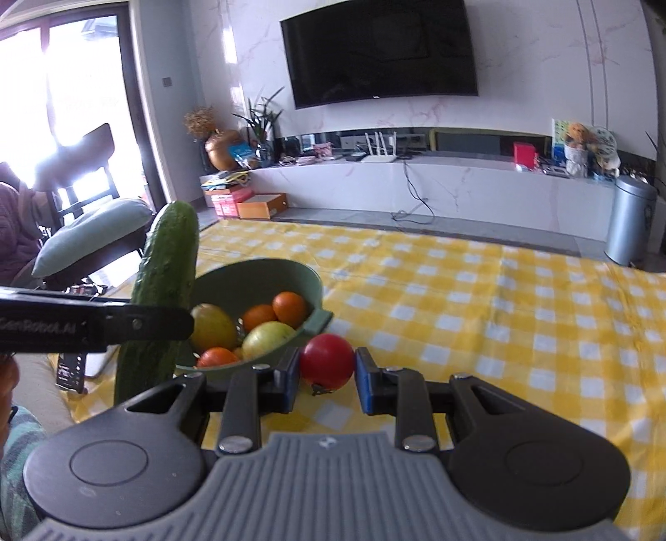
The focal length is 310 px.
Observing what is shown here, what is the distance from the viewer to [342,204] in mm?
1928

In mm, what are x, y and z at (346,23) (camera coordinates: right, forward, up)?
(106, 1398, 1530)

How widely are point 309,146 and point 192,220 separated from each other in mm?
2168

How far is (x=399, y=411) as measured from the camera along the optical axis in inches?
2.84

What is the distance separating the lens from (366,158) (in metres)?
1.776

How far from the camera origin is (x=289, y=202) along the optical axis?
7.023 ft

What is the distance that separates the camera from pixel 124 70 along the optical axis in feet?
5.901

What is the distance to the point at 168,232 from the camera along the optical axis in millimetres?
174

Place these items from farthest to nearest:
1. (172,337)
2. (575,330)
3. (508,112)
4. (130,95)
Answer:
1. (130,95)
2. (508,112)
3. (575,330)
4. (172,337)

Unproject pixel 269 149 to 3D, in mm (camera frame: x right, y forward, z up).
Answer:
(-437, 2158, 970)

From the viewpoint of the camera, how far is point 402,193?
1.694 m

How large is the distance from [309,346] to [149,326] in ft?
0.248

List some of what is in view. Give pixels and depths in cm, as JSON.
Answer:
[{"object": "cushion", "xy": [91, 233], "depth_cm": 75.5}, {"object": "red tomato", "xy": [326, 361], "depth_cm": 13.5}]

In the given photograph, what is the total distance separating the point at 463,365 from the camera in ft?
0.968

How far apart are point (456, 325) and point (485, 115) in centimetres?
162.4

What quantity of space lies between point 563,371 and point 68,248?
45.63 inches

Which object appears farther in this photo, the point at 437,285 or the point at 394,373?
the point at 437,285

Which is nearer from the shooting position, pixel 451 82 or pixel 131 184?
pixel 451 82
